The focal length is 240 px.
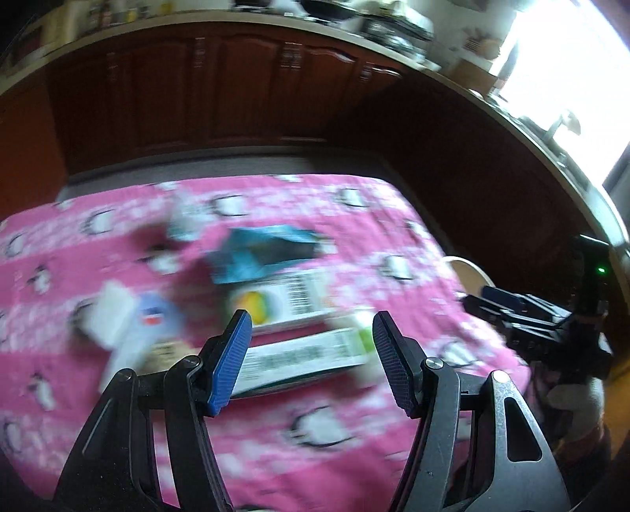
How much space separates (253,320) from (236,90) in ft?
3.67

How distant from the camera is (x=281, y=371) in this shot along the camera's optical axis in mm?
161

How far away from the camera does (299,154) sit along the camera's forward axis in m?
1.37

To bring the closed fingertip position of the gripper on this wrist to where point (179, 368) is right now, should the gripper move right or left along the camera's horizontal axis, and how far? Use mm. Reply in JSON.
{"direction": "left", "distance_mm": 46}

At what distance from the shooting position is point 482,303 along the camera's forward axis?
0.18 metres

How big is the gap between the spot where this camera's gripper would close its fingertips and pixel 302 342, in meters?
0.06

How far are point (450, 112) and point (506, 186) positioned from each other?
509 mm

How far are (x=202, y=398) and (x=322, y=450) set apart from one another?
0.17m

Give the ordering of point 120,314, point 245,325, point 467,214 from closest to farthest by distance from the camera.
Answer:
point 245,325, point 120,314, point 467,214

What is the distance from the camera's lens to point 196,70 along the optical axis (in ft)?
2.36

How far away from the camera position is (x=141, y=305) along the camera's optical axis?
0.18m

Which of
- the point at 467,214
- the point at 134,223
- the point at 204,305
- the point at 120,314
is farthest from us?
the point at 467,214

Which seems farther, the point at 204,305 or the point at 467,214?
the point at 467,214

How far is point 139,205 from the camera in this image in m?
0.26

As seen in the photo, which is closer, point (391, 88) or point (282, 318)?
point (282, 318)

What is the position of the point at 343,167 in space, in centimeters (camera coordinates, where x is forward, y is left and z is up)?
(142.5, -20.2, 56.3)

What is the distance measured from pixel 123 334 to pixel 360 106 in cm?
146.6

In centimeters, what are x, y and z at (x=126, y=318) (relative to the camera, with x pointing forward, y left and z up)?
(16.7, 16.6, -5.4)

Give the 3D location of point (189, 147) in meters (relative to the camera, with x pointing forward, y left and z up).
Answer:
(1.040, 0.623, 0.568)

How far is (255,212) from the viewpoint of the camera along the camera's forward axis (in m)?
0.31

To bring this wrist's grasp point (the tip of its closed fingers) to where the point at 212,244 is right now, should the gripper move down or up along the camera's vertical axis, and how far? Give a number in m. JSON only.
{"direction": "up", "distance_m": 0.051}

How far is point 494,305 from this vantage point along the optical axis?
171mm

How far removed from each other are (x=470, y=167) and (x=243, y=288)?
126.1cm

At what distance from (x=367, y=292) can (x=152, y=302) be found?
0.24 meters

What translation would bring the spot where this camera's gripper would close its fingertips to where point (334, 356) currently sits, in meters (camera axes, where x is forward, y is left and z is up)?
(0.048, -0.018, -0.042)

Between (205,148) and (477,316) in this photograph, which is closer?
(477,316)

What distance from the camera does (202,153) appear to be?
110.3cm
